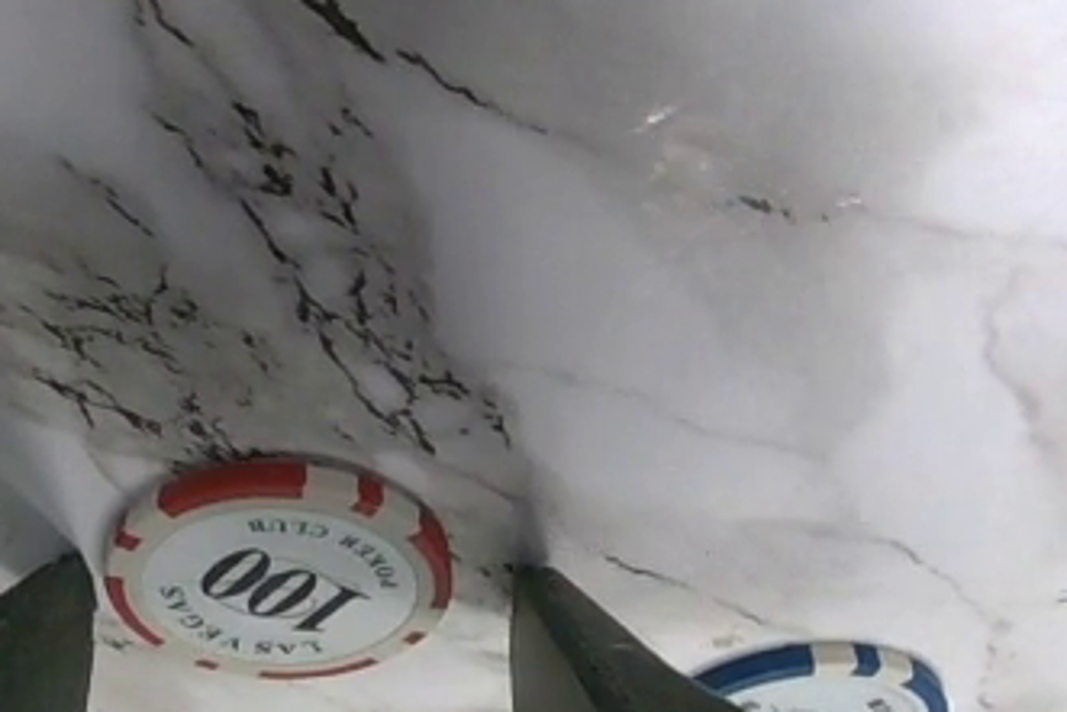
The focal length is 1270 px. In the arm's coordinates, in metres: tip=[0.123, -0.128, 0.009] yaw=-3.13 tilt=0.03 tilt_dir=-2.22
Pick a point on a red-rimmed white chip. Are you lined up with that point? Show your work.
Red-rimmed white chip: pixel (285, 565)
Spot straight below the gripper: (299, 593)
Gap right in the picture ≈ -0.002 m
Gap up in the picture ≈ 0.007 m
Picture right, in the arm's axes = (cos(yaw), sin(yaw)) = (cos(-3.13), sin(-3.13)) = (-1.000, -0.012)
Picture up, in the arm's axes = (-sin(yaw), cos(yaw)) = (0.012, -1.000)
Move = gap right · picture right + gap up · picture up = -0.002 · (-1.000, -0.012) + 0.007 · (0.012, -1.000) = (0.002, -0.007) m
New position = tip + move = (0.123, -0.128) + (0.002, -0.007) = (0.125, -0.135) m
Length of the move = √(0.002² + (-0.007)²) = 0.007 m
Lined up (within 0.02 m)? 0.007 < 0.02, so yes
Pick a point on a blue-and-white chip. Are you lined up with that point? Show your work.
Blue-and-white chip: pixel (865, 707)
Spot straight below the gripper: (299, 593)
Gap right in the picture ≈ 0.075 m
Gap up in the picture ≈ -0.026 m
Picture right, in the arm's axes = (cos(yaw), sin(yaw)) = (cos(-3.13), sin(-3.13)) = (-1.000, -0.012)
Picture up, in the arm's axes = (-sin(yaw), cos(yaw)) = (0.012, -1.000)
Move = gap right · picture right + gap up · picture up = 0.075 · (-1.000, -0.012) + (-0.026) · (0.012, -1.000) = (-0.075, 0.025) m
New position = tip + move = (0.123, -0.128) + (-0.075, 0.025) = (0.048, -0.103) m
Length of the move = √((-0.075)² + 0.025²) = 0.079 m
Lined up (within 0.02 m)? 0.079 ≥ 0.02, so no
